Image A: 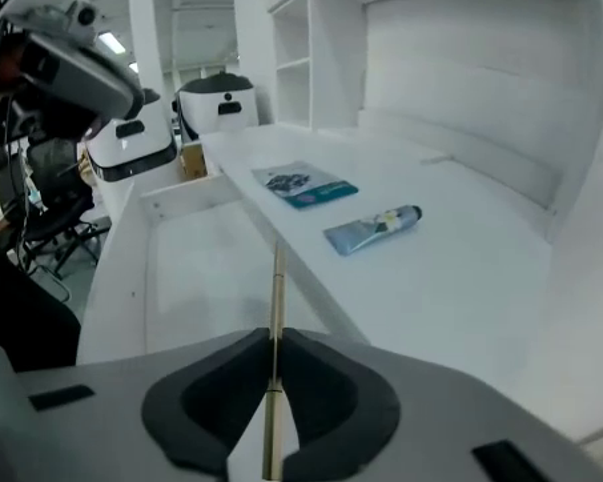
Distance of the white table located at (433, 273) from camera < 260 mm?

Yes

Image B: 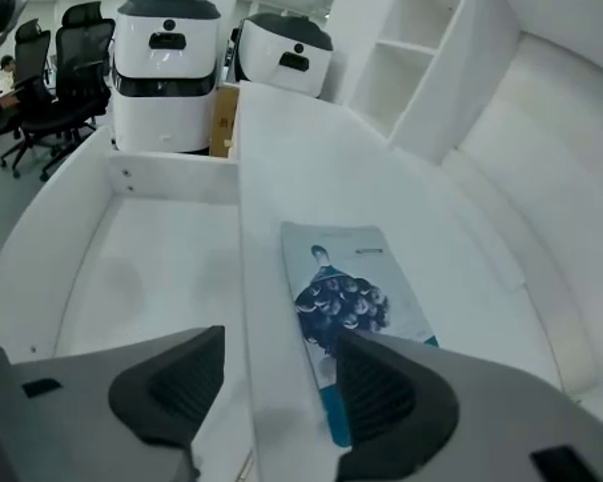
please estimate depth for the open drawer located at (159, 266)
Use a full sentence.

The distance between the lens and the open drawer located at (159, 266) is 224 mm.

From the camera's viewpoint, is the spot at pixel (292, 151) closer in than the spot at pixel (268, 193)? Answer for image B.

No

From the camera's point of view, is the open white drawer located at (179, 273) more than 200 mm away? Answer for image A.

Yes

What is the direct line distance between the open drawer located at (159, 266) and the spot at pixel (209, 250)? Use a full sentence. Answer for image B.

From the open drawer located at (159, 266) to the spot at pixel (209, 250) it is 73 mm.

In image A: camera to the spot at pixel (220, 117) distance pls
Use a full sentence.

The camera depth at the spot at pixel (220, 117) is 1135 mm.

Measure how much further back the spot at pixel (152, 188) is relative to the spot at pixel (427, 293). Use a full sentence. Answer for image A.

How much farther the spot at pixel (152, 188) is than the spot at pixel (427, 293) from the camera: 883 mm.

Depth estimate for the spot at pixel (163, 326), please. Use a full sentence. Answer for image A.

Seen from the camera, the spot at pixel (163, 326) lies at a depth of 239 mm.

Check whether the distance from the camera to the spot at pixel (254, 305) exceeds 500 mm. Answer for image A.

No

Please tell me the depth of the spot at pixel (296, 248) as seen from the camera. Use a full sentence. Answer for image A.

The spot at pixel (296, 248) is at a depth of 196 mm.

